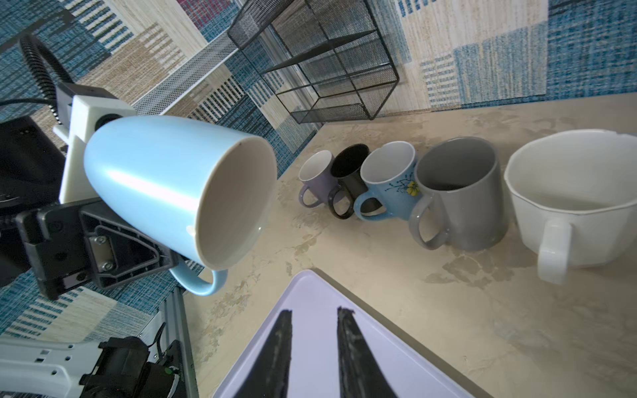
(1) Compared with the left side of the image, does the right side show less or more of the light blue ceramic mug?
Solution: less
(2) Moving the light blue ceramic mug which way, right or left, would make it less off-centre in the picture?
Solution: right
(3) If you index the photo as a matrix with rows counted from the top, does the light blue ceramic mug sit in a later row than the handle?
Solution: no
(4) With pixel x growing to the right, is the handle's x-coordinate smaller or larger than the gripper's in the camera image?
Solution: smaller
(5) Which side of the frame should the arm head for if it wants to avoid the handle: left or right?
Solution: right
